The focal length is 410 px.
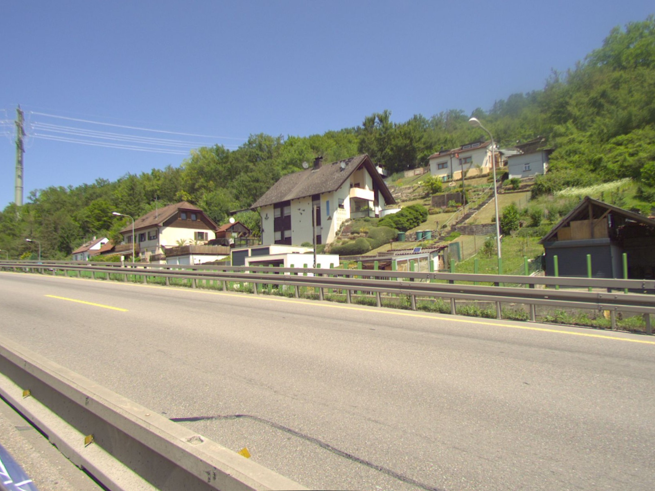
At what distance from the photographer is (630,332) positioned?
7.27 meters

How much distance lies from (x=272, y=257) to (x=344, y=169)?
62.0ft

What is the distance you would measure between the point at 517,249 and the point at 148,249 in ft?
157

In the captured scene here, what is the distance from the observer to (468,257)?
30.8 metres

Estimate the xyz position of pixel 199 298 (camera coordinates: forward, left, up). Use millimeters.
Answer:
(12938, 4080, -1657)

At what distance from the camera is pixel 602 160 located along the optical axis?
4252 centimetres

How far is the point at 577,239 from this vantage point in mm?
21973

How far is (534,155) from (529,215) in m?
19.5

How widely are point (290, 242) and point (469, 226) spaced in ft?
65.1

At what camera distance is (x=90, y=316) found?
9.36m

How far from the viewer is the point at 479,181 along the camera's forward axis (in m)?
59.7

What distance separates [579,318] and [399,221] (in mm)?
34138

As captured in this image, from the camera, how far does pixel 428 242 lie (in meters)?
39.3

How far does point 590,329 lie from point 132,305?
11.0 m

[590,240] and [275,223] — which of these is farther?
[275,223]

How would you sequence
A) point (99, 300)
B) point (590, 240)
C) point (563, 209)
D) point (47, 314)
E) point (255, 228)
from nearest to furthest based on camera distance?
point (47, 314)
point (99, 300)
point (590, 240)
point (563, 209)
point (255, 228)

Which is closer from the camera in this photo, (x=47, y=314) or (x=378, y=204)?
(x=47, y=314)

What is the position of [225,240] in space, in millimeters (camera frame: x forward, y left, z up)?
(52530, 13215, 574)

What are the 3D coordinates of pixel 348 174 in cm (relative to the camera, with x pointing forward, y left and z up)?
(4487, -230, 759)

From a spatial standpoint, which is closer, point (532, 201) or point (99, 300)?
point (99, 300)

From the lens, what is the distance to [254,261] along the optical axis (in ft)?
106

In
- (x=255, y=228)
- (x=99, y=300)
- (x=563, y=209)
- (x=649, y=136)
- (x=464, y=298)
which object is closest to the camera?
(x=464, y=298)

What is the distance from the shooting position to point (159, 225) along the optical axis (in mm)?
55379
